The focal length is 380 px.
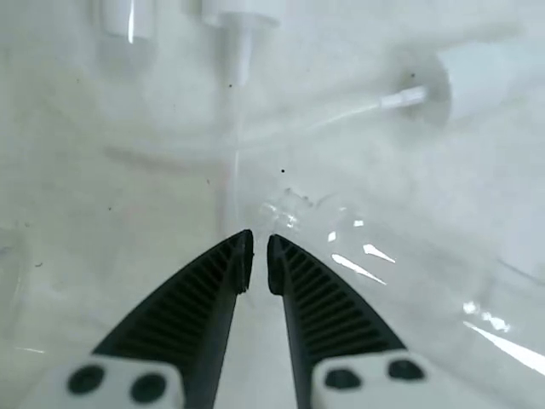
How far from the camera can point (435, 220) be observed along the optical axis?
0.479ft

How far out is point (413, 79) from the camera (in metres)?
0.131

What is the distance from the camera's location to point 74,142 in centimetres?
13.4

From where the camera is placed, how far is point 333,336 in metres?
0.091

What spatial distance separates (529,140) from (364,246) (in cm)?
7.0

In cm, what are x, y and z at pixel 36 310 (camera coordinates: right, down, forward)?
(-9.6, 4.2, 15.2)

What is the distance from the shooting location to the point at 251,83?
13.0cm

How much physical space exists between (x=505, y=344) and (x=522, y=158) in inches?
3.33

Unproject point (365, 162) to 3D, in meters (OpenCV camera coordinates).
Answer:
(0.031, -0.015, 0.138)

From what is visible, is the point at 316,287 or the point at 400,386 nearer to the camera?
the point at 400,386

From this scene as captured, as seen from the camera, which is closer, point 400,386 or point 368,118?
point 400,386

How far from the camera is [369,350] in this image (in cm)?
8.6

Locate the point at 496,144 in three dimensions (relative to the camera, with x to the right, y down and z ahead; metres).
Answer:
(0.077, -0.022, 0.137)

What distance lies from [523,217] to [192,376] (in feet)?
0.434

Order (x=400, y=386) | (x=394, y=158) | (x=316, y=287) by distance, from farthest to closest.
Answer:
(x=394, y=158), (x=316, y=287), (x=400, y=386)

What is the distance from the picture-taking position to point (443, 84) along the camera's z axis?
0.131m

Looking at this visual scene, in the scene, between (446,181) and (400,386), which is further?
(446,181)

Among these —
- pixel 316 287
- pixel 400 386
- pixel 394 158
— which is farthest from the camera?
pixel 394 158

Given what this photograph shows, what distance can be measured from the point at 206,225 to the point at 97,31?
7.4 centimetres

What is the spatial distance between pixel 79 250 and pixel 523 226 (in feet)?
0.552

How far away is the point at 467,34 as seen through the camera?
12.7 centimetres

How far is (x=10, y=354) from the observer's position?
159 millimetres

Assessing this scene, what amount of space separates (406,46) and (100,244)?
0.425 ft
